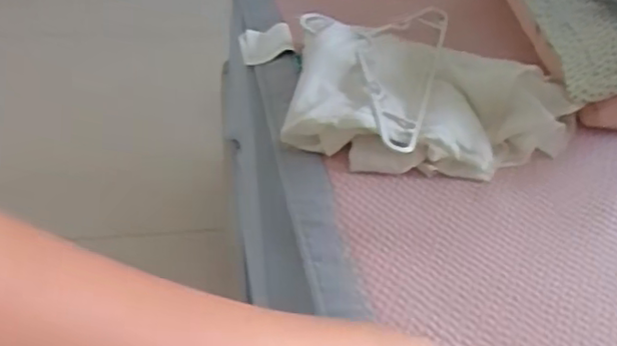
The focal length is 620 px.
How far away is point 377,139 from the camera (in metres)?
0.73

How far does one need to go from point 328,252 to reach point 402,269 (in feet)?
0.26

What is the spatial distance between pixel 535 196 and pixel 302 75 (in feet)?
1.08

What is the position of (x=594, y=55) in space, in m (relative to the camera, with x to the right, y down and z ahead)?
(0.362, -0.149, 0.780)

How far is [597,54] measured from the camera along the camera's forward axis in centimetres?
78.1

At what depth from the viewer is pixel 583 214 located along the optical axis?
69.3 cm

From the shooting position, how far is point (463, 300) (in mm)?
600

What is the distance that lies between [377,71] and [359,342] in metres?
0.60

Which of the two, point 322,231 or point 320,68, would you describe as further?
point 320,68

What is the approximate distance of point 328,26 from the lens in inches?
35.01

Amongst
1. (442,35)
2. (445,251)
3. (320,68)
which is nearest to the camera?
(445,251)

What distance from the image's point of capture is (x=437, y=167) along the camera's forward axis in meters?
0.72

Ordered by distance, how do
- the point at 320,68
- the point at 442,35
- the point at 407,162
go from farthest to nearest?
the point at 442,35, the point at 320,68, the point at 407,162

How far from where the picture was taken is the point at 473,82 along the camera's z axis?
31.59 inches

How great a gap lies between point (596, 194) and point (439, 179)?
182mm

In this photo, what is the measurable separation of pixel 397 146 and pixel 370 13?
0.55 meters

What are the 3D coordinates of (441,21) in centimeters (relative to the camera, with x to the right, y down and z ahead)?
(20.8, -23.8, 96.8)

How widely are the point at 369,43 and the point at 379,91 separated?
0.13 meters

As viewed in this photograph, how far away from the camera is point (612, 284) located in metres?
0.62

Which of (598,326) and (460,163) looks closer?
(598,326)

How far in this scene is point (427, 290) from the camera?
1.995 feet

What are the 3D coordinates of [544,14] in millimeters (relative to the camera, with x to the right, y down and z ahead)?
(331, -223, 865)

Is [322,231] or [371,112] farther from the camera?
[371,112]
